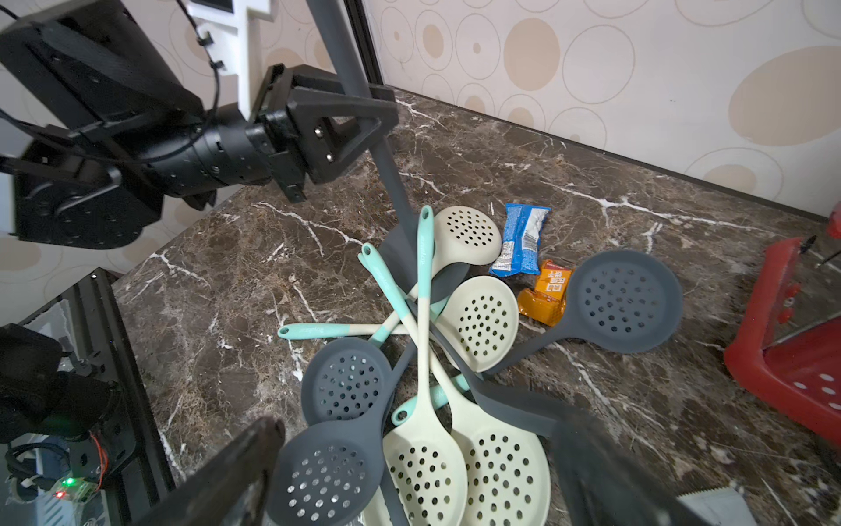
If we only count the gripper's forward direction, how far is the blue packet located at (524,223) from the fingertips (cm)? 32.4cm
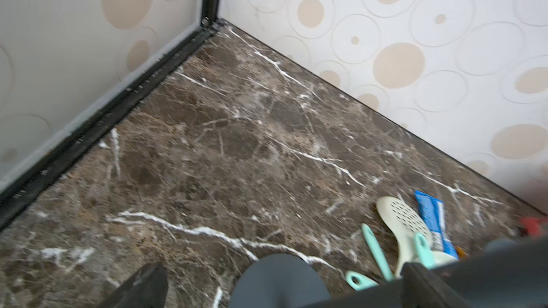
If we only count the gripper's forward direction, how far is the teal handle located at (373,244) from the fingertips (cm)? 20.6cm
